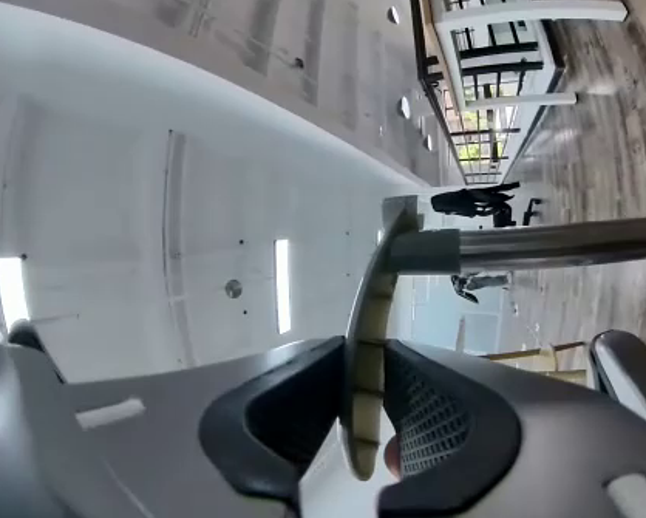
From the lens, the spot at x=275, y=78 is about nine hundred seventeen centimetres away.
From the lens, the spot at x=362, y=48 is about one thousand three hundred ninety centimetres away.
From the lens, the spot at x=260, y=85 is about four hundred eighty-four centimetres away.
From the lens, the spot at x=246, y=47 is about seven hundred sixty-one centimetres away.
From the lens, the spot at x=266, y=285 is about one thousand one hundred thirty-eight centimetres away.
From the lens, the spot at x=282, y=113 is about five hundred seventy-one centimetres away.
